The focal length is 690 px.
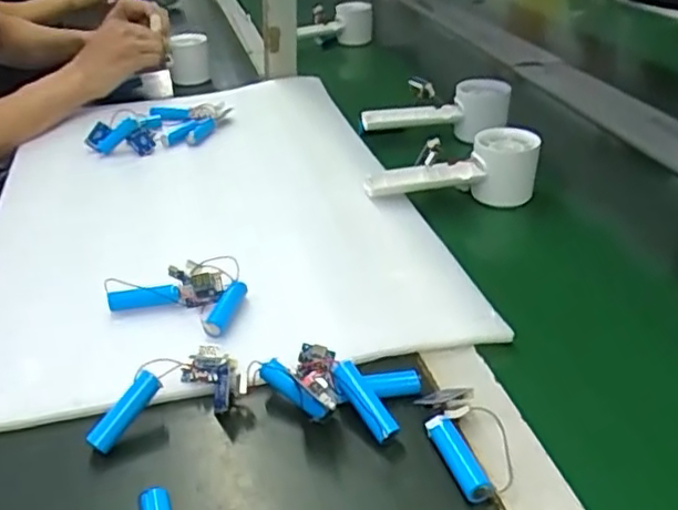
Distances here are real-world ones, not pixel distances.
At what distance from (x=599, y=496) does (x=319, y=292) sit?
1.236 ft

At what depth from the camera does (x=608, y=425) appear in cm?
68.7

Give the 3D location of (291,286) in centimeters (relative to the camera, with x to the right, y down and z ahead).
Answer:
(-5.7, 3.8, 83.0)

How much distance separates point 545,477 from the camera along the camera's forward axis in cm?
36.0

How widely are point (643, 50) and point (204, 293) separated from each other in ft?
5.249

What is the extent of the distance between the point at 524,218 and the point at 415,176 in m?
0.116

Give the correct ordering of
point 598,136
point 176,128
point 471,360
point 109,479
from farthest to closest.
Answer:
point 598,136, point 176,128, point 471,360, point 109,479

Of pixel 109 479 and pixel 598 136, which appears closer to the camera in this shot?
pixel 109 479

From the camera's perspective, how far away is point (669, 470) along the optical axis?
2.187ft

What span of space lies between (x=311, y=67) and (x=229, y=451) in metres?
0.891

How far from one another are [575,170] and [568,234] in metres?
1.439

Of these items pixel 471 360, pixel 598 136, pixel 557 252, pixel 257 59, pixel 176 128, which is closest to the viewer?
pixel 471 360

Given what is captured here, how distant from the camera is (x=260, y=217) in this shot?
0.787 metres

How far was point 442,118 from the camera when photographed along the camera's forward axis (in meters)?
0.766

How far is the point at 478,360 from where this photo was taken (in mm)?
442

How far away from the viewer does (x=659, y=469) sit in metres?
0.669

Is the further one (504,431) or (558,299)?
(558,299)

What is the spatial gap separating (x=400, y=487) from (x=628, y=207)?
1.808 metres

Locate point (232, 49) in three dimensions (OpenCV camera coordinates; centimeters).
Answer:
(-14.5, -27.7, 93.8)

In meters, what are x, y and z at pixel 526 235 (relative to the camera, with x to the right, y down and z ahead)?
(0.181, -0.018, 0.675)

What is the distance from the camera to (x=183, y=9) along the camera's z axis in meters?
1.537

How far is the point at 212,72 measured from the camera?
959mm

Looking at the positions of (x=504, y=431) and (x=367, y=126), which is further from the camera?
(x=367, y=126)
